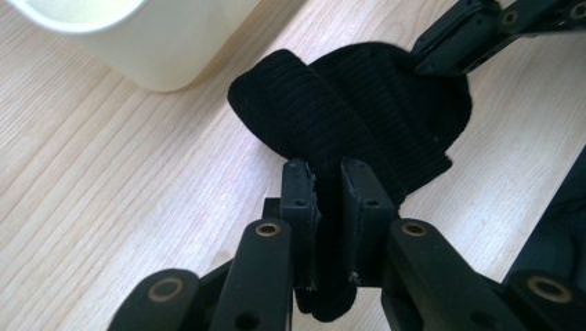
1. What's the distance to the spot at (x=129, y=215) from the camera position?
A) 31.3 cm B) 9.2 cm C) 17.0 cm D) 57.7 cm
C) 17.0 cm
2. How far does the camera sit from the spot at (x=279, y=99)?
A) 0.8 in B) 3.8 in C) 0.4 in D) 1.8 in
B) 3.8 in
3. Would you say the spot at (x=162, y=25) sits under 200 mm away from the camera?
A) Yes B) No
A) Yes
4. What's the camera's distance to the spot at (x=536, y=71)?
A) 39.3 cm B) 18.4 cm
B) 18.4 cm
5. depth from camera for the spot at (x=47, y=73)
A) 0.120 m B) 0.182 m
B) 0.182 m
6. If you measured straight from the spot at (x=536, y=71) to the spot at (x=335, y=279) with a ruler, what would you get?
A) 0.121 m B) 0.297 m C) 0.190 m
C) 0.190 m
